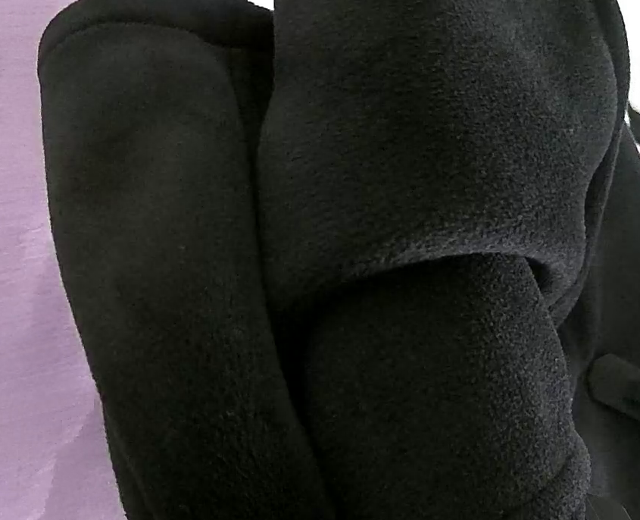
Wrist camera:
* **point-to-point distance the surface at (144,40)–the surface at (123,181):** 3.4cm
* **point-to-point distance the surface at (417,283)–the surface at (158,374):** 4.4cm
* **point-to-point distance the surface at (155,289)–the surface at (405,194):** 4.2cm
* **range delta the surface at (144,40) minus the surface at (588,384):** -5.5cm
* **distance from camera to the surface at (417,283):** 7.4cm
